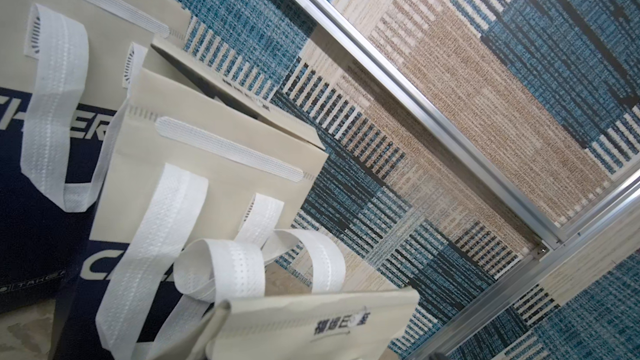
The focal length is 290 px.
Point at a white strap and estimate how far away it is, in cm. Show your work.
Pixel: (178, 199)
Endpoints: (109, 350), (187, 171)
Size in pixels = √((187 − 109)² + (350 − 171)²) = 195 px
True size ≈ 11.5 cm
Depth = focal length × true size / size in pixels = 290 × 11.5 / 195 = 17.1 cm
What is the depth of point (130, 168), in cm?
15.2
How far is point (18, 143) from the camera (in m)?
0.190
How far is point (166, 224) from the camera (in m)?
0.161
